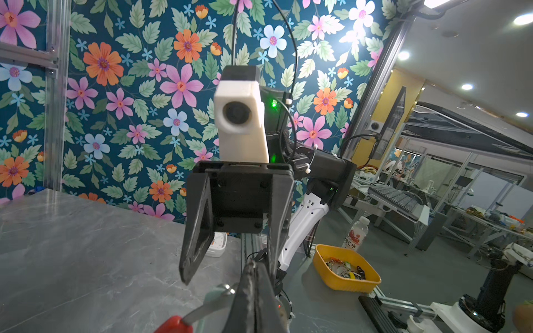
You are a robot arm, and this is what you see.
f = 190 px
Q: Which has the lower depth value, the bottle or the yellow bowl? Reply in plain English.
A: Pretty sure it's the yellow bowl.
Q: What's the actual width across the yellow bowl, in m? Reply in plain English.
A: Best guess: 0.264 m.
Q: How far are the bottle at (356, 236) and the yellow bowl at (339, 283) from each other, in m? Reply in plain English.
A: Roughly 0.281 m in a straight line.
